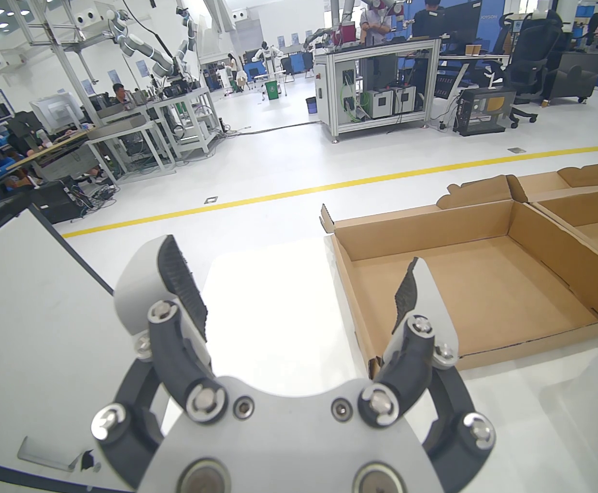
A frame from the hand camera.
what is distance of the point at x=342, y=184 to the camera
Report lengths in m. around 2.086 meters
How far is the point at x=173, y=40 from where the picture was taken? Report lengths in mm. around 4828 millimeters
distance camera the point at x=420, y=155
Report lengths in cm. around 228.8 centimeters
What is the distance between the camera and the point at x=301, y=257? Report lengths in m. around 0.440 meters
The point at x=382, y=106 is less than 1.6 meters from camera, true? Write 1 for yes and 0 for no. 0
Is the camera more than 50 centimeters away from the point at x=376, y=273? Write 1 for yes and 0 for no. 0
